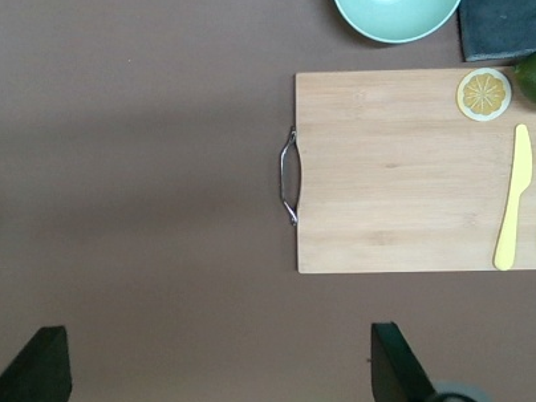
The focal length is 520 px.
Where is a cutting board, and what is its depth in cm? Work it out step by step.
Position in the image: (410, 170)
Edge pixels: (436, 69), (438, 271)
Apparent span = √((438 − 436)² + (271 − 69)²) = 202 px
Physical span ≈ 23.6 cm
Depth = focal length × physical span ÷ apparent span = 520 × 23.6 ÷ 202 = 60.8 cm
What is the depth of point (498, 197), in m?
0.583
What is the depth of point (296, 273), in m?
0.617
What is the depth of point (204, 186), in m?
0.599
